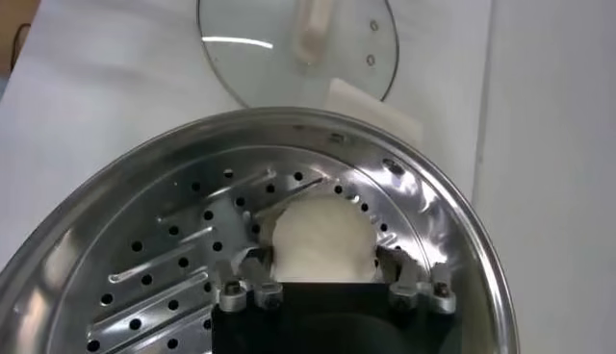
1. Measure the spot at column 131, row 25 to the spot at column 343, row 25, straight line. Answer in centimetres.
27 centimetres
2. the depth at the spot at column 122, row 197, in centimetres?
19 centimetres
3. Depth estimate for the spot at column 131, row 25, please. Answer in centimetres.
36 centimetres
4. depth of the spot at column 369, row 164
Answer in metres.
0.24 metres
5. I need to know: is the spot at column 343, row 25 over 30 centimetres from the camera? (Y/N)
Y
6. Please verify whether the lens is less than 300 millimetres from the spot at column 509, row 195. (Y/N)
N
